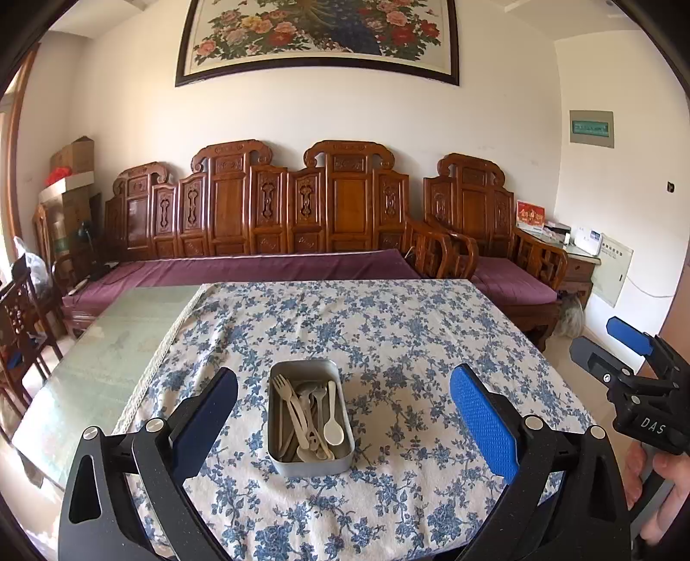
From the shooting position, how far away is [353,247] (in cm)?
151.7

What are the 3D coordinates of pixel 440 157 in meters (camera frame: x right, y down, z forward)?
(0.605, -0.858, 1.440)

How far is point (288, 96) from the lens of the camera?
1.212 metres

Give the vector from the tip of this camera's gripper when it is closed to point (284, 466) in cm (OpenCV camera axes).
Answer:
(-8.0, 19.8, 16.6)

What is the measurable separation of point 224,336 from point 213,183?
1.164 metres

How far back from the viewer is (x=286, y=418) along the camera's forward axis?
0.418 meters

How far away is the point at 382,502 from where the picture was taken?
0.287m

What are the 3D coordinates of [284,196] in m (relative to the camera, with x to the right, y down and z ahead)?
(-0.343, -0.552, 1.412)

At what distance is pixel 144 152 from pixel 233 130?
0.689 m

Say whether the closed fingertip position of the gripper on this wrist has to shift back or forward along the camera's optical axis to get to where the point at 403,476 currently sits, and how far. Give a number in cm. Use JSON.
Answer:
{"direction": "forward", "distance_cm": 19.3}

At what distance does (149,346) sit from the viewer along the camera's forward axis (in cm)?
54.1

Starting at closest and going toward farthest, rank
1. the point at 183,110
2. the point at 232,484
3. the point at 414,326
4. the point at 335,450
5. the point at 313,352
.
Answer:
the point at 232,484
the point at 335,450
the point at 313,352
the point at 414,326
the point at 183,110

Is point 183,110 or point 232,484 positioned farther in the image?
point 183,110

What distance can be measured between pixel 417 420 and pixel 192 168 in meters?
1.694

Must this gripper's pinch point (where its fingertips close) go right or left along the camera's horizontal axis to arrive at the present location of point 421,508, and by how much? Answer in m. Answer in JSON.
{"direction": "right", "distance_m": 0.108}

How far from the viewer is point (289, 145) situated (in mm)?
1352

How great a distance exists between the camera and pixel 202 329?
0.627 m

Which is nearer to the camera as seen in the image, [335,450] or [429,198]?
[335,450]

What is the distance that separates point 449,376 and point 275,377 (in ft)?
1.167

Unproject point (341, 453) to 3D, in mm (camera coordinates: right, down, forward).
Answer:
(-5, 251, 362)

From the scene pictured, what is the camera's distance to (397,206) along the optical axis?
1.480 meters

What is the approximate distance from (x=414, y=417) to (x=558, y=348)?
61.75 inches

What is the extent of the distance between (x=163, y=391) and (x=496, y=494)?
633 mm

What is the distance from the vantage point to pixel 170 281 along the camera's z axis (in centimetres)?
112.1

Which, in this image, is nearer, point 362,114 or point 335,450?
point 335,450

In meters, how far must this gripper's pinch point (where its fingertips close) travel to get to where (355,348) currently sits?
0.476

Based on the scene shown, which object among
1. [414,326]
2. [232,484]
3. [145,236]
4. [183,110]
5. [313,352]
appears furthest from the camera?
[145,236]
